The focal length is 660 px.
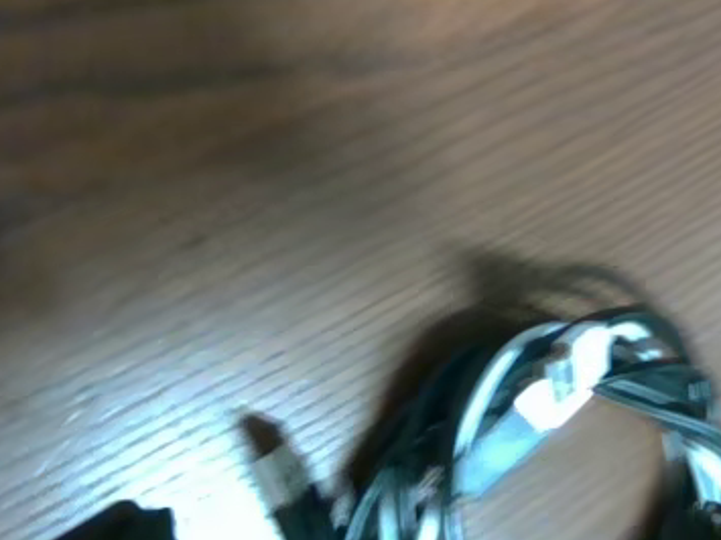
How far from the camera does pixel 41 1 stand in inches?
5.26

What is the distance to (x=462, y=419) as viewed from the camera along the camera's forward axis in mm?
154

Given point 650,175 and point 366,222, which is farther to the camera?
point 650,175

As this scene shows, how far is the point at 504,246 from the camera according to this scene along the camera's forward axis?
17.5cm

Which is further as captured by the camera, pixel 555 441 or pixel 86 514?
pixel 555 441

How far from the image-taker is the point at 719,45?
197 millimetres

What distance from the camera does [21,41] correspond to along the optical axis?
0.133 m

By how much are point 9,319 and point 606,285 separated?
5.95 inches

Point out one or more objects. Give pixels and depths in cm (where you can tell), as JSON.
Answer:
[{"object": "dark plug", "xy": [285, 494], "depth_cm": 15.8}, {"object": "black cable", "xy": [403, 474]}, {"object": "white cable", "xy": [567, 380]}, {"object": "cables", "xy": [701, 445]}]

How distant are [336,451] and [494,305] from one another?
57mm

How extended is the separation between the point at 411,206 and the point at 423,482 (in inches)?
2.69

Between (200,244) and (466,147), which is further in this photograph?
(466,147)

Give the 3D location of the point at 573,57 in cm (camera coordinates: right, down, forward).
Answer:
(5.8, -5.8, 17.8)

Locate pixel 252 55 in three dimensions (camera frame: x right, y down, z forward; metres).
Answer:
(-0.023, -0.046, 0.148)

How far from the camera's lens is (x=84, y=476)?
0.143 metres

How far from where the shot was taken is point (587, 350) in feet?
0.520

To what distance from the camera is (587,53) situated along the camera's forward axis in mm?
180

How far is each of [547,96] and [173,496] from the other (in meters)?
0.137
